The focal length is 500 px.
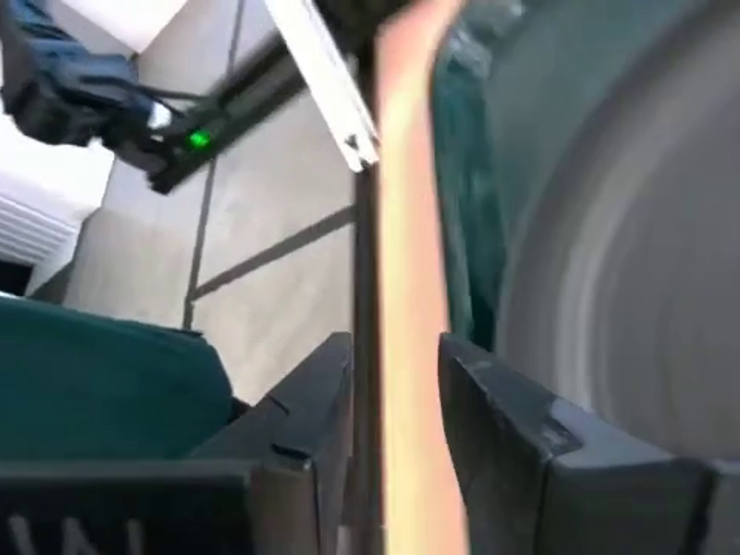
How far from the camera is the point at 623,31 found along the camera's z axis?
215 millimetres

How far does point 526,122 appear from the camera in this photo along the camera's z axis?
9.21 inches

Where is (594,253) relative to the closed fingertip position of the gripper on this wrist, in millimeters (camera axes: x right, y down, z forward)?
(76, -27, 82)

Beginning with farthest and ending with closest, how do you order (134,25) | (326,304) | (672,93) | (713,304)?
(134,25) > (326,304) > (672,93) > (713,304)

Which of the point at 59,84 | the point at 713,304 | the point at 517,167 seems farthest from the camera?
the point at 59,84

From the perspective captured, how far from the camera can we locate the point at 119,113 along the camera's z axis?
438 mm

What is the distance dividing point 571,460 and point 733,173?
0.512 ft

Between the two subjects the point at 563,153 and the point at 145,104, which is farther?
the point at 145,104

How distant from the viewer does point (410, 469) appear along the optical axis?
0.210 meters

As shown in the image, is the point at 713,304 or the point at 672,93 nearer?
the point at 713,304

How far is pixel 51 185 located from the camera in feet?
12.743

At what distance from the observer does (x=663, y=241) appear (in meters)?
0.176

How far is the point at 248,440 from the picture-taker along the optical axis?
0.062m

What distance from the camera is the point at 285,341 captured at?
1.738 meters

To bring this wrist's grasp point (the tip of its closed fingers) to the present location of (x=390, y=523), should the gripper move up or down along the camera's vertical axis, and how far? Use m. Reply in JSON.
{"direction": "down", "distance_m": 0.083}

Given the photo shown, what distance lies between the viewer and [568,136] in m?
0.216

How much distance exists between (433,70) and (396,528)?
0.777 feet

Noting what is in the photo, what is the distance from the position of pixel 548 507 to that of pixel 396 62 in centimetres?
30.1

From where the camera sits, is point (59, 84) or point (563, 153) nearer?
point (563, 153)

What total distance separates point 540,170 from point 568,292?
5.9 centimetres

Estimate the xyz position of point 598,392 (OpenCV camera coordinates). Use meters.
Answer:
(0.078, 0.039, 0.174)

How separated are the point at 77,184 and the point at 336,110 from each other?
14.396ft

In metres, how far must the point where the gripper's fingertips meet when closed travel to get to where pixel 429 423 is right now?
0.113

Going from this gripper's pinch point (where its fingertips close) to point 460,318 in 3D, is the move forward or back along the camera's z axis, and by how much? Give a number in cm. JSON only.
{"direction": "forward", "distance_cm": 11.0}

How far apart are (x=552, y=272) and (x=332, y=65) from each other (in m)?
0.191

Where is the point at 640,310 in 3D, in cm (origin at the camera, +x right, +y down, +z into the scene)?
(9.2, 1.1, 17.3)

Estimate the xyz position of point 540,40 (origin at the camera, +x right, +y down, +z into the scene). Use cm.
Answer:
(8.2, -11.5, 24.4)
